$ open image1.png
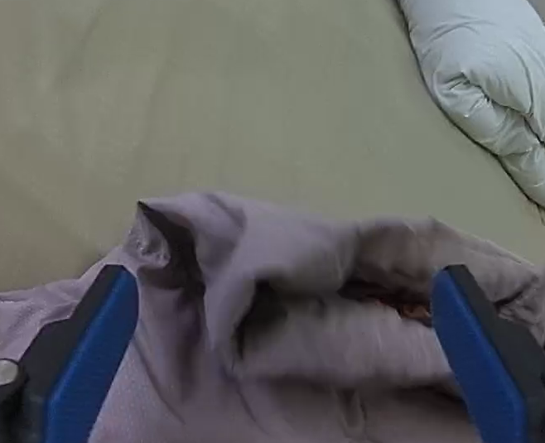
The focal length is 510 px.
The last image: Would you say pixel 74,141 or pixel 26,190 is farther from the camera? Pixel 74,141.
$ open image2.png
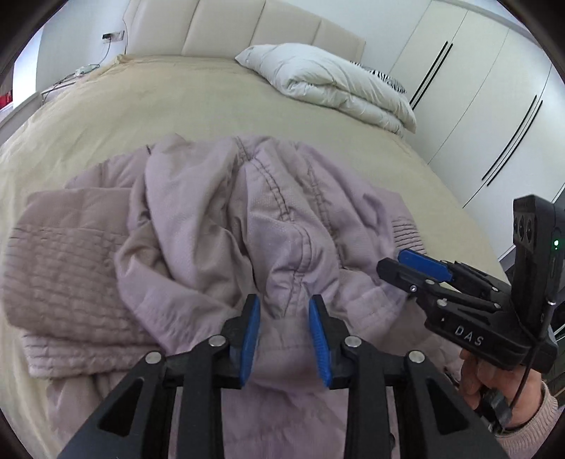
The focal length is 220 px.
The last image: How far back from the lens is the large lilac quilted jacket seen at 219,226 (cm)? 13.8 centimeters.
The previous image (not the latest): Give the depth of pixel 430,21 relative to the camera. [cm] 91.3 centimeters.
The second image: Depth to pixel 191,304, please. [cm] 11.0 centimeters.
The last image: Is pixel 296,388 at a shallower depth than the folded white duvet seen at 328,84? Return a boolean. True
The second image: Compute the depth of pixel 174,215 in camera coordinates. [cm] 12.9 centimeters.
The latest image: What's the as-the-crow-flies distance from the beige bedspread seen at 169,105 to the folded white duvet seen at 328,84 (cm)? 60.6 centimeters.
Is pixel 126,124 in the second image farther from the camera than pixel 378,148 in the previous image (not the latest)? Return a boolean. False
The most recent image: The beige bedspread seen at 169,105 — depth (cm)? 35.0 centimeters.
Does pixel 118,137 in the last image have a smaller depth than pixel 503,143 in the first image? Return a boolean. True
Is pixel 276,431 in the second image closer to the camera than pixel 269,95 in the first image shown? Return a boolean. True
